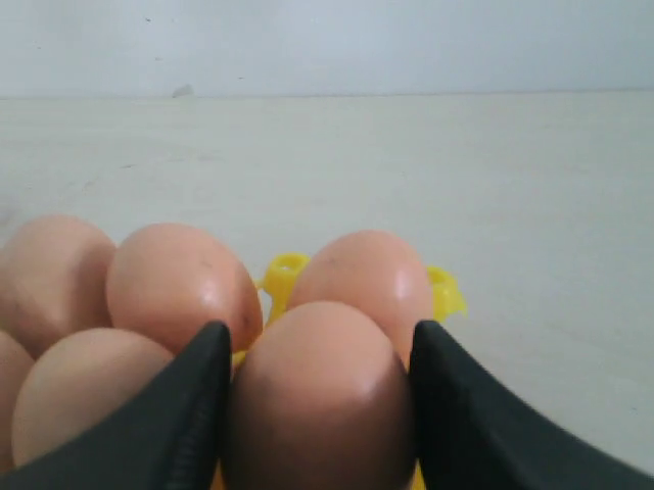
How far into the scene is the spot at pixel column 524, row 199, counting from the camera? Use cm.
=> about 26 centimeters
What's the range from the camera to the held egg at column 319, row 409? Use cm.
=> about 9 centimeters
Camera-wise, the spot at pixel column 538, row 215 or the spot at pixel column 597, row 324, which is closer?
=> the spot at pixel column 597, row 324
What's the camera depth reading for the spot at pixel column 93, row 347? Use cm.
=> about 12 centimeters
